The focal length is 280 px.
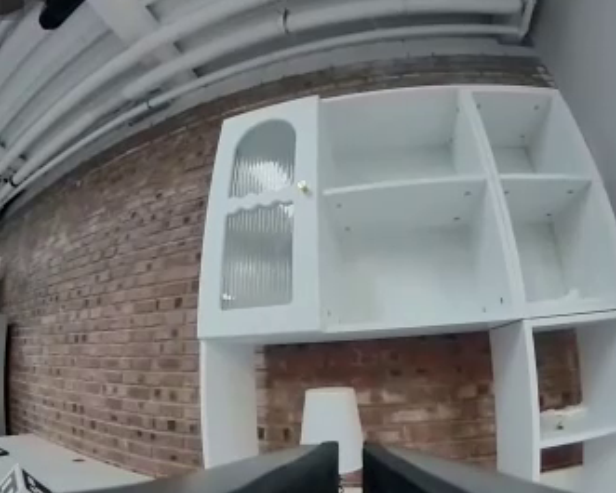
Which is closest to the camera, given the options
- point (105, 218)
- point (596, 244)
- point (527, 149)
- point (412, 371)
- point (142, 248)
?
point (596, 244)

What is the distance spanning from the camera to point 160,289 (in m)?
1.148

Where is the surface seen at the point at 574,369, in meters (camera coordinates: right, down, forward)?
(0.809, 0.342, 0.574)

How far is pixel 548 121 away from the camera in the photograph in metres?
0.674

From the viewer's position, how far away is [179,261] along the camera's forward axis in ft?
3.827

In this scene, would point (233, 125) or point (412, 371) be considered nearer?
point (412, 371)

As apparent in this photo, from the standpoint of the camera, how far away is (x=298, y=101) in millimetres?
812

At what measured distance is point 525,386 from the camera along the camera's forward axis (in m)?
0.407

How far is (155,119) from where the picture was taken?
1.690 m

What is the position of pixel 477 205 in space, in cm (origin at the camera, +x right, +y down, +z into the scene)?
(42.7, -12.0, 65.1)

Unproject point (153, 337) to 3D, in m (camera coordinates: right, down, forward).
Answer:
(-0.650, 0.351, 1.073)

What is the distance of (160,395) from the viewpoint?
96.8 centimetres

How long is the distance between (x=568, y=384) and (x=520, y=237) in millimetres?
490

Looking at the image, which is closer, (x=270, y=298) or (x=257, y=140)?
(x=270, y=298)

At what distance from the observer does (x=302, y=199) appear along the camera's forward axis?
66.7 centimetres

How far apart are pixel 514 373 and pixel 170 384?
114.7 centimetres

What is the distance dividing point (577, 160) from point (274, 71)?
142.1cm

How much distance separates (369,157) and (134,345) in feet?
3.959

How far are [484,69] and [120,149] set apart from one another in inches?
83.47

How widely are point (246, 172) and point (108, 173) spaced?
1.436 m

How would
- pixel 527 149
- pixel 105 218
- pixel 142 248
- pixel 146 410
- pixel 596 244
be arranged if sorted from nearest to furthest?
pixel 596 244, pixel 527 149, pixel 146 410, pixel 142 248, pixel 105 218

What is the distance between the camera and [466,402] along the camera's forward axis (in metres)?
0.649
